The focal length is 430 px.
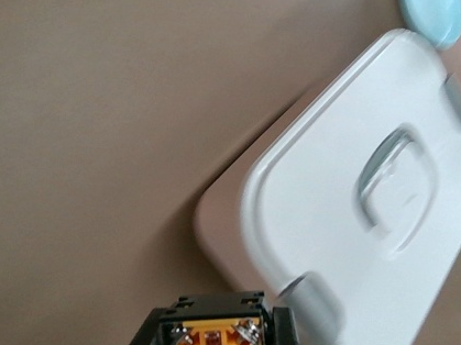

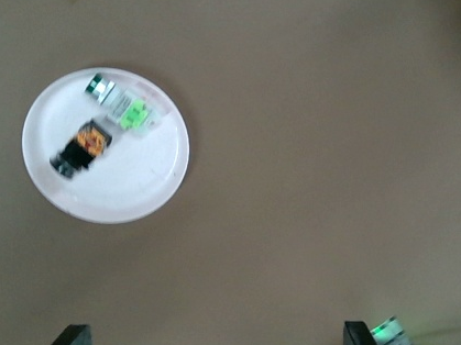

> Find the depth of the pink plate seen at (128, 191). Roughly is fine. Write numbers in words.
fifty-four centimetres
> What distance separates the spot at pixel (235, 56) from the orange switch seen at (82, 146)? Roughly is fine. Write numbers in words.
twenty-one centimetres
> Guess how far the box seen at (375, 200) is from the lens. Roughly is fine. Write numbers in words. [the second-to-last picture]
thirty-nine centimetres
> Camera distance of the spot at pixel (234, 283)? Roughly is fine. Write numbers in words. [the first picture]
forty-four centimetres
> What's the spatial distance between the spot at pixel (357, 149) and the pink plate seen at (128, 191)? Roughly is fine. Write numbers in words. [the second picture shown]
thirty centimetres
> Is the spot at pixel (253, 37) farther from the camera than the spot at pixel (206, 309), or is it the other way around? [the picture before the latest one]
the spot at pixel (253, 37)
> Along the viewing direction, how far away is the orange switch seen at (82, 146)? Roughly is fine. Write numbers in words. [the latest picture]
fifty centimetres
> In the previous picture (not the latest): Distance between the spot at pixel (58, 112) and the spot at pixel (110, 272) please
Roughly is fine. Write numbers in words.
sixteen centimetres
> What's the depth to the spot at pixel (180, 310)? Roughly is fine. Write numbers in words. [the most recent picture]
sixty-one centimetres
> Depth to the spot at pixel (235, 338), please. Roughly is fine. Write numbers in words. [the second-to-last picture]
fourteen centimetres
